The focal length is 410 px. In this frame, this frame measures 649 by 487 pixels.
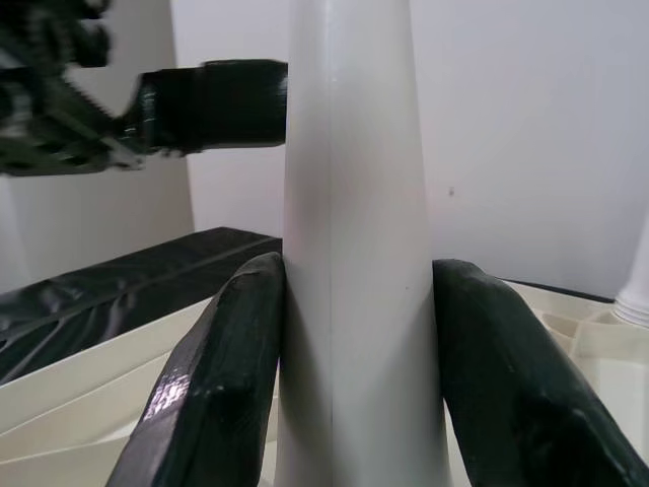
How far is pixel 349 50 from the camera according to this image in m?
0.087

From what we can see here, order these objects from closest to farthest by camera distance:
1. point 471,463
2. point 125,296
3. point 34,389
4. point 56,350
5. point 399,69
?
point 471,463, point 399,69, point 34,389, point 56,350, point 125,296

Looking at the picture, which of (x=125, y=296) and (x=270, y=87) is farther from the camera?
(x=125, y=296)

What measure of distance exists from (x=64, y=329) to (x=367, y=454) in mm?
411

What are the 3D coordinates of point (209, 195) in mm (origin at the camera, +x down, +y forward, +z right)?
(-80, 768, -211)

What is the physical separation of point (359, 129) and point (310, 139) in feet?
0.034

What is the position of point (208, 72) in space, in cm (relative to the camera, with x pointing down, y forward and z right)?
(-4.2, 10.4, -2.9)

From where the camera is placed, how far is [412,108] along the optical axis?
0.297 feet

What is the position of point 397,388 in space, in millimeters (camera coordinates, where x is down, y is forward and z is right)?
(28, 75, 14)

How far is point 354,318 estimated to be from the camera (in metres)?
0.076

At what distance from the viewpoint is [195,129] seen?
4.18 inches

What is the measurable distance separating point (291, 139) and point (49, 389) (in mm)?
265

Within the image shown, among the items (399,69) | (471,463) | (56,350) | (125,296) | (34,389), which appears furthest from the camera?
(125,296)

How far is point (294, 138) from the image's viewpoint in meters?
0.091

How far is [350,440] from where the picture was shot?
7.2 cm

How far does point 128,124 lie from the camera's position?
0.098 metres

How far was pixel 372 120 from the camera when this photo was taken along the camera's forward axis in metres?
0.084

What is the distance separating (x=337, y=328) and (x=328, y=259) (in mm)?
13

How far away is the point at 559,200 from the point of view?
0.426 metres

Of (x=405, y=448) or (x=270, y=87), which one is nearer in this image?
(x=405, y=448)

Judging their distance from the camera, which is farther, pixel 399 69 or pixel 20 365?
pixel 20 365

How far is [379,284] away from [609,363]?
30.7cm

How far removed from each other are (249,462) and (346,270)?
36 millimetres
